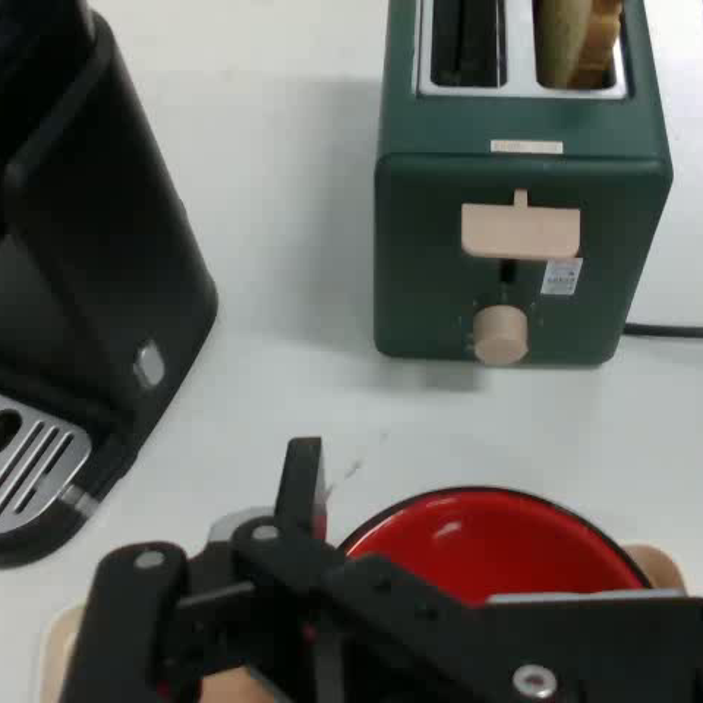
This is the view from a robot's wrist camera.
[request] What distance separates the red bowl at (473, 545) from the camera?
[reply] 39.6 cm
